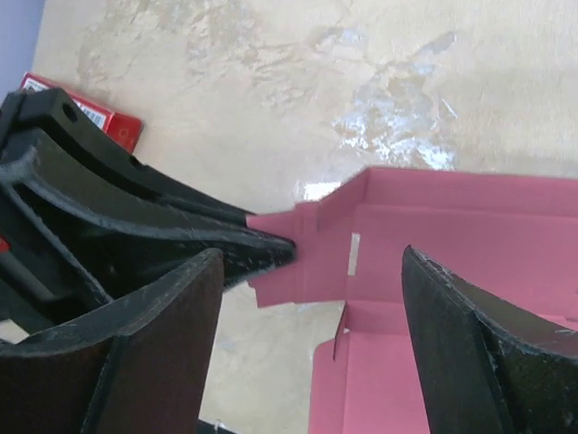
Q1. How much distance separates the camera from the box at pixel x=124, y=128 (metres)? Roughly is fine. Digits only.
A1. 0.45

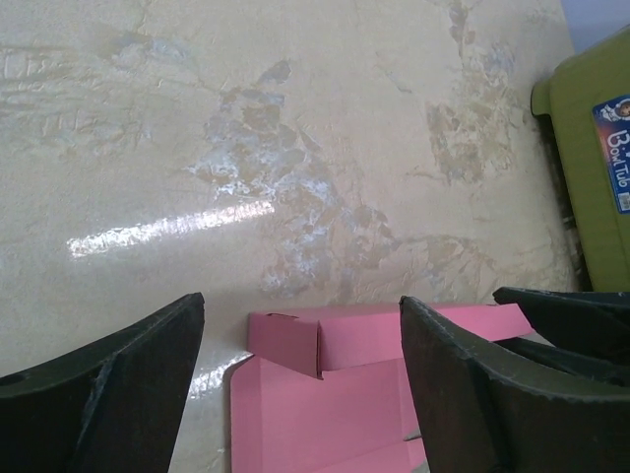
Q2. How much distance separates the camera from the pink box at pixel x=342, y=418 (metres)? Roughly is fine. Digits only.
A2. 0.26

